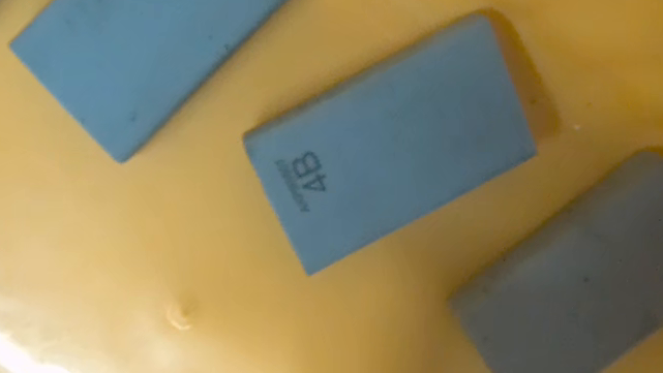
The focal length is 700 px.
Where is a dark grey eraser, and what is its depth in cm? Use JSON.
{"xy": [620, 260], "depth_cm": 12.0}
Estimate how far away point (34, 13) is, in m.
0.117
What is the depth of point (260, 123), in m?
0.122
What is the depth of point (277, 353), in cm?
12.9
